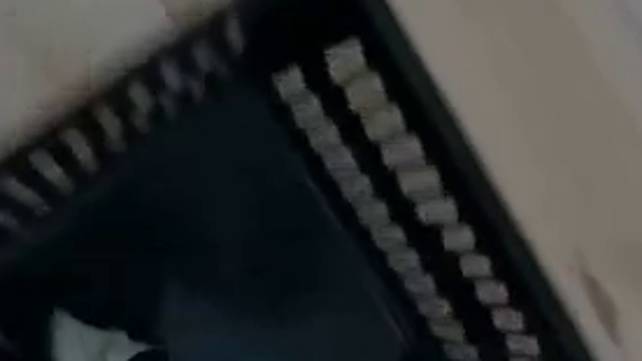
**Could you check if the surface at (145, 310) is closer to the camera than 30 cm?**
yes

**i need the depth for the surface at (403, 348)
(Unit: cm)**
19.6 cm or so.

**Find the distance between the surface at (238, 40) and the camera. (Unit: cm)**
Roughly 13.6 cm from the viewpoint.

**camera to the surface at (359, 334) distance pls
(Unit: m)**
It's 0.192 m away.

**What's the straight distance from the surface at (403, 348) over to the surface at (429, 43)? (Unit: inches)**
My estimate is 3.0 in.

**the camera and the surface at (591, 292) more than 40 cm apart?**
no

